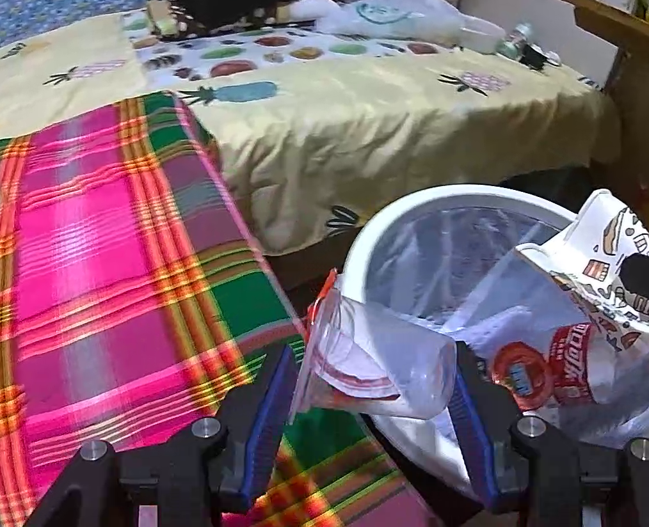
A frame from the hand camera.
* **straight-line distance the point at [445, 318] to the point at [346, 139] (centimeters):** 30.9
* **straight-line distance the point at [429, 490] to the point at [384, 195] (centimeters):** 53.1
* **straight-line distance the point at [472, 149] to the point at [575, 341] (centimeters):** 52.0
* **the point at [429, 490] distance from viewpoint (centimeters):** 16.2
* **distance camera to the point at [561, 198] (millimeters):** 964
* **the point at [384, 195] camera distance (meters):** 0.641
